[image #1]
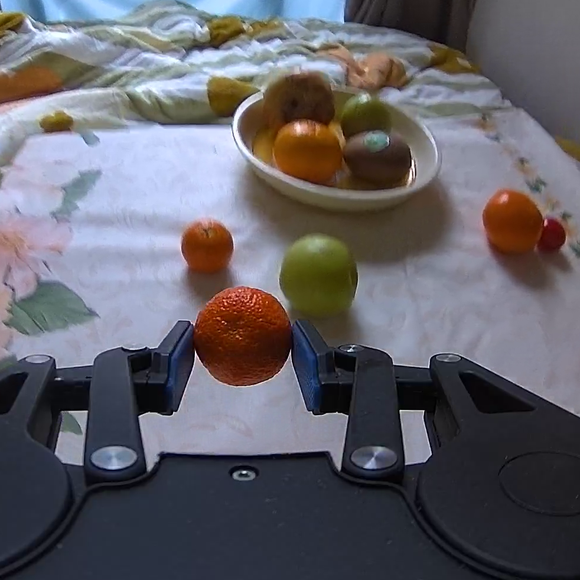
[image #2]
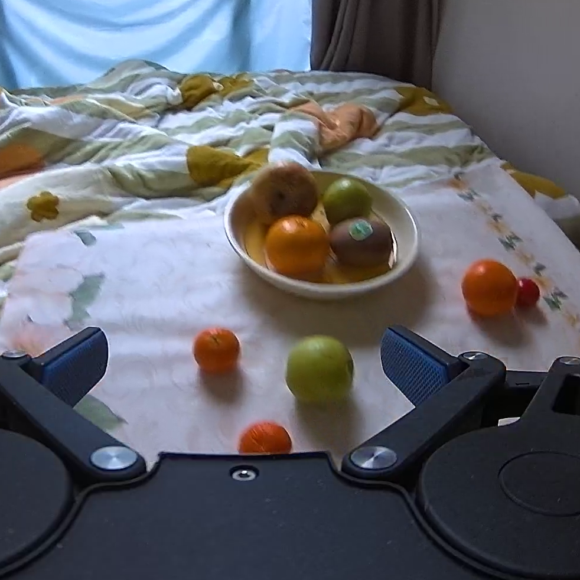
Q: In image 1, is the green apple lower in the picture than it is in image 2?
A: No
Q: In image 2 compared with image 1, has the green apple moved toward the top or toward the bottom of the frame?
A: Toward the bottom
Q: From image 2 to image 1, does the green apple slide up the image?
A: Yes
